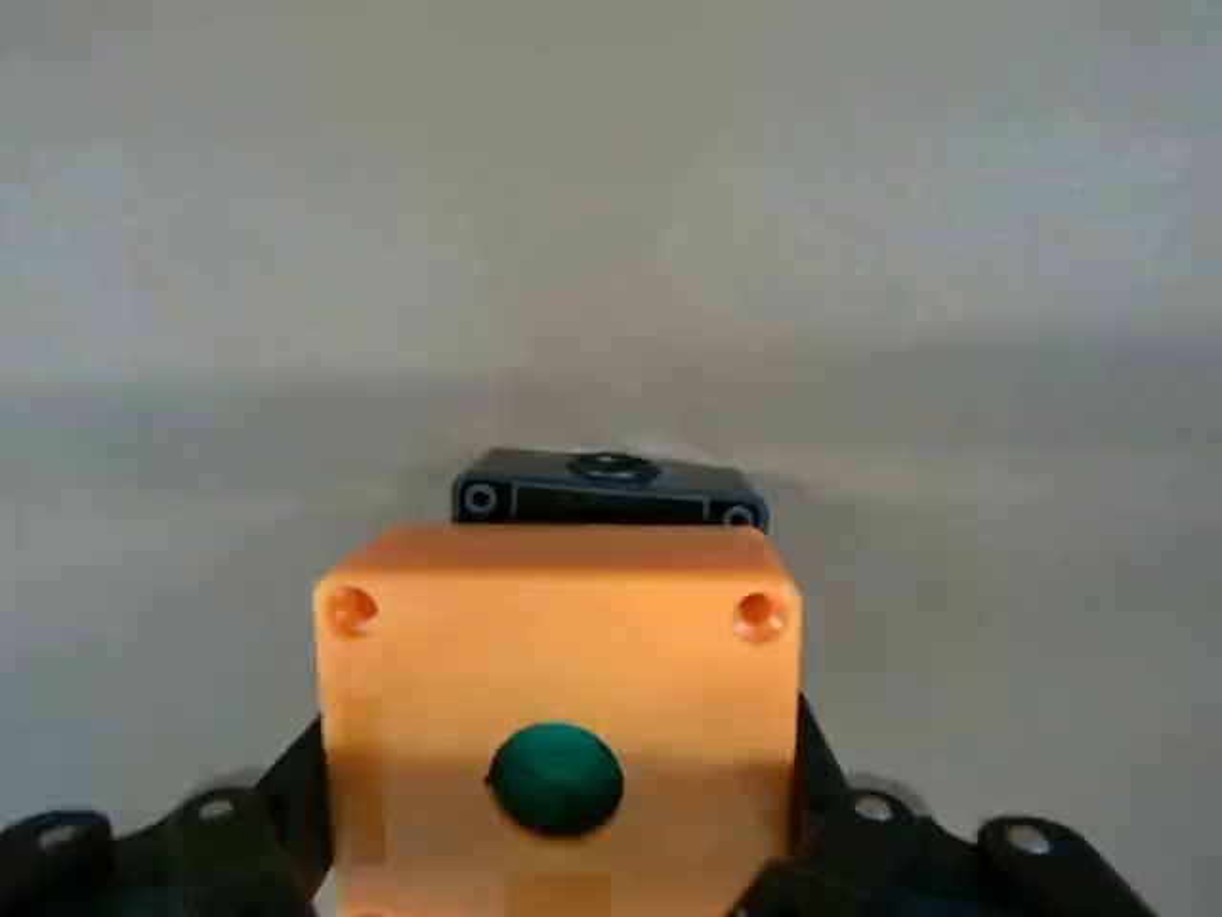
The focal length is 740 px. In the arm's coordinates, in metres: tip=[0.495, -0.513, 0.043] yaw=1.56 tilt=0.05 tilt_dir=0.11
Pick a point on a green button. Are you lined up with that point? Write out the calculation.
Green button: at (554, 778)
Going straight down, the gripper lands at: (575, 709)
Offset right in the image: about -0.001 m
Offset up in the image: about 0.009 m (measured parallel to the ground, though from here the point appears below the landing spot)
Image right, in the arm's axes = (cos(yaw), sin(yaw)) = (cos(1.56), sin(1.56)) = (0.011, 1.000)
Image up, in the arm's axes = (-sin(yaw), cos(yaw)) = (-1.000, 0.011)
Move = offset right * image right + offset up * image up = -0.001 * (0.011, 1.000) + 0.009 * (-1.000, 0.011) = (-0.009, -0.001) m
Target = tip + move = (0.495, -0.513) + (-0.009, -0.001) = (0.486, -0.514) m
Length of the move = sqrt((-0.009)^2 + (-0.001)^2) = 0.009 m
Lined up (within 0.02 m)? 0.009 < 0.02, so yes
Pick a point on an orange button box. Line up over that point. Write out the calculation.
Orange button box: at (558, 658)
Going straight down, the gripper lands at: (575, 709)
Offset right in the image: about 0.000 m
Offset up in the image: about 0.029 m
Image right, in the arm's axes = (cos(yaw), sin(yaw)) = (cos(1.56), sin(1.56)) = (0.011, 1.000)
Image up, in the arm's axes = (-sin(yaw), cos(yaw)) = (-1.000, 0.011)
Move = offset right * image right + offset up * image up = 0.000 * (0.011, 1.000) + 0.029 * (-1.000, 0.011) = (-0.029, 0.000) m
Target = tip + move = (0.495, -0.513) + (-0.029, 0.000) = (0.466, -0.513) m
Length of the move = sqrt((-0.029)^2 + 0.000^2) = 0.029 m
Lined up before moving (within 0.02 m)? 0.029 >= 0.02, so no
